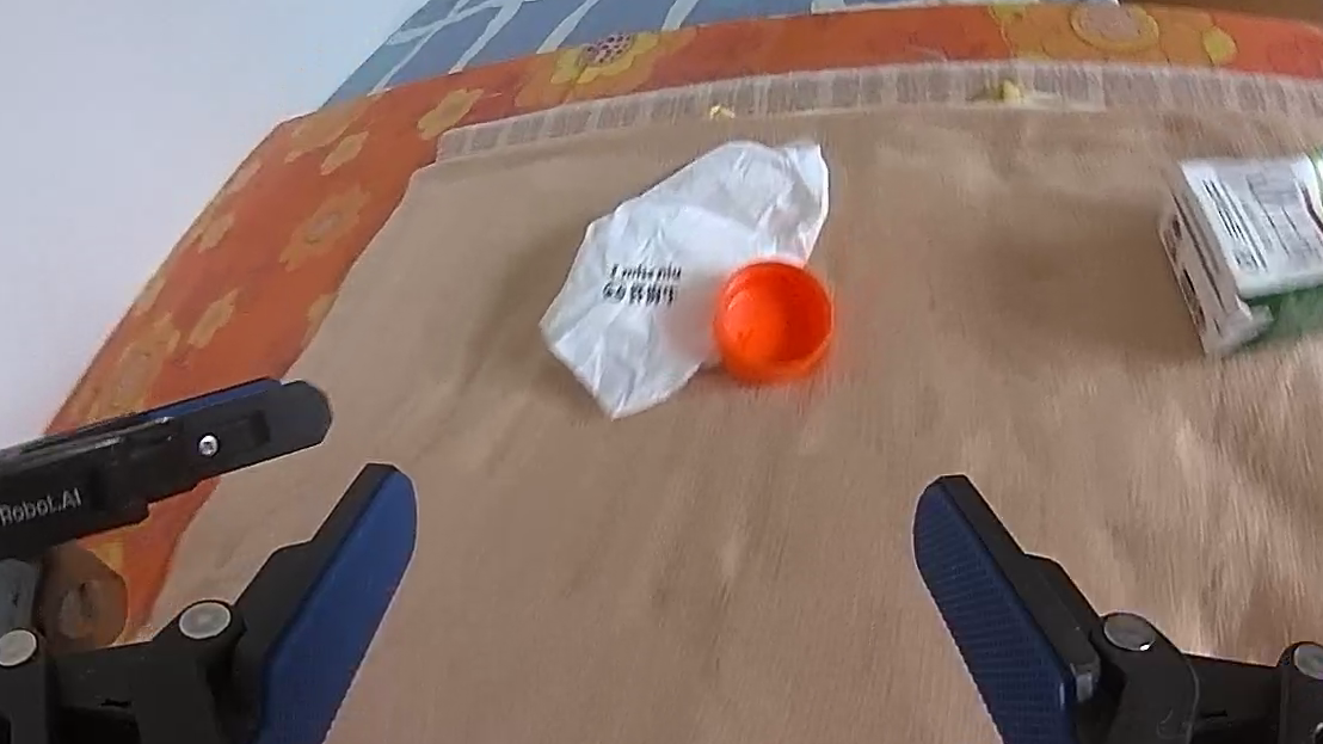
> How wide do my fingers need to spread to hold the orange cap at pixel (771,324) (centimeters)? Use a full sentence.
Measured across, the orange cap at pixel (771,324) comes to 4.8cm.
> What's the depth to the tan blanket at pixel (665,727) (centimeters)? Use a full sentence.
The estimated depth of the tan blanket at pixel (665,727) from the camera is 21.4cm.
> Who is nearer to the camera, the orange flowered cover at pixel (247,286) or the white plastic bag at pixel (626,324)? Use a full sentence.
Between the orange flowered cover at pixel (247,286) and the white plastic bag at pixel (626,324), the lens is nearest to the white plastic bag.
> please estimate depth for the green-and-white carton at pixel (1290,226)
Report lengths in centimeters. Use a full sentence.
Looking through the camera, the green-and-white carton at pixel (1290,226) is about 19.5cm away.
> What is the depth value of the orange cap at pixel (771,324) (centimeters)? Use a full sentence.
From the lens, the orange cap at pixel (771,324) is about 29.4cm away.
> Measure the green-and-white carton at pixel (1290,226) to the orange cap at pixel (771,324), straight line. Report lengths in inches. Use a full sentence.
The straight-line distance between the green-and-white carton at pixel (1290,226) and the orange cap at pixel (771,324) is 8.4in.
